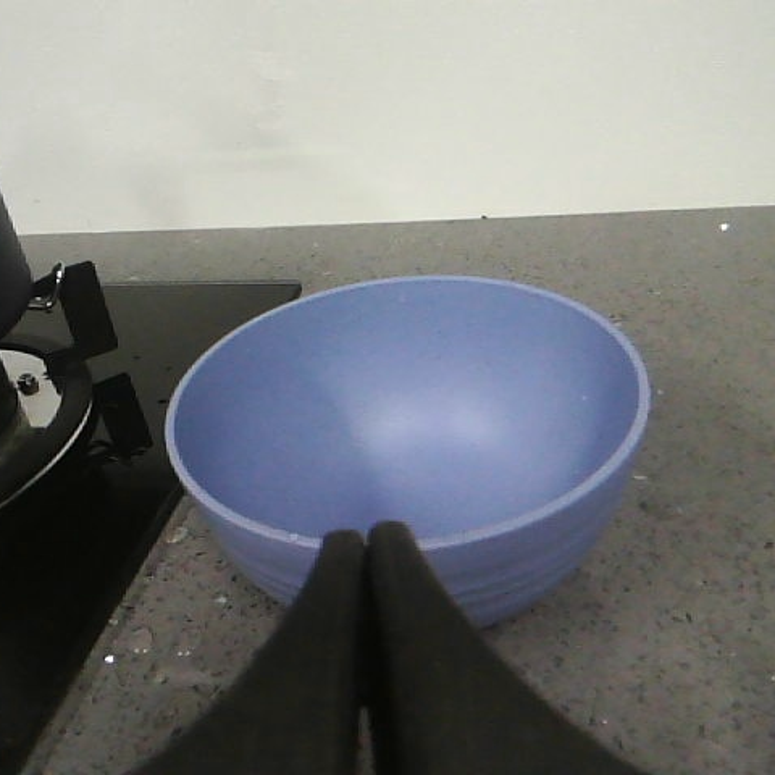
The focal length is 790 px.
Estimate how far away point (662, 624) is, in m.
0.247
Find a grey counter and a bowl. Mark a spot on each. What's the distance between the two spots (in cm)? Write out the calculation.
Grey counter: at (753, 486), depth ≈ 29.4 cm
Bowl: at (402, 436), depth ≈ 31.9 cm
Offset in the image plane ≈ 12.9 cm
Depth offset = 31.9 − 29.4 = 2.5 cm
Total distance = √(offset in the image plane² + depth offset²) = √(12.9² + 2.5²) = 13.1 cm
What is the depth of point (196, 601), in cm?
27.9
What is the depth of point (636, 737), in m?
0.218
